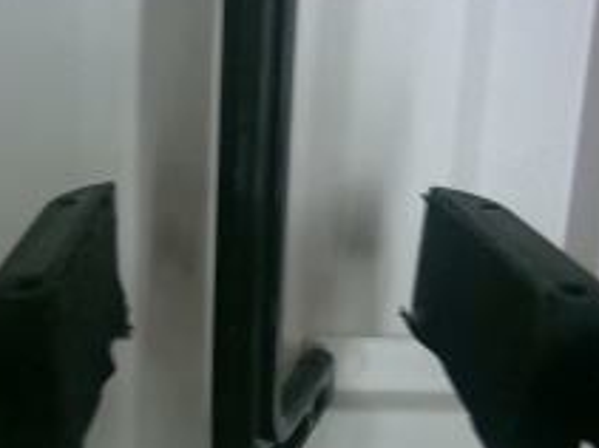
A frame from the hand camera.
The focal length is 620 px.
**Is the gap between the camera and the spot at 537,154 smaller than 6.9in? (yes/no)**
Yes.

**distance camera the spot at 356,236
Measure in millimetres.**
Approximately 131mm.

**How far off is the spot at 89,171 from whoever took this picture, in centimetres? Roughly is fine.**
Approximately 12cm.

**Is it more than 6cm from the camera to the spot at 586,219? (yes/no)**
Yes.

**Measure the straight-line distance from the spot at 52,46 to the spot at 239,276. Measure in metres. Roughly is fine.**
Approximately 0.06m.

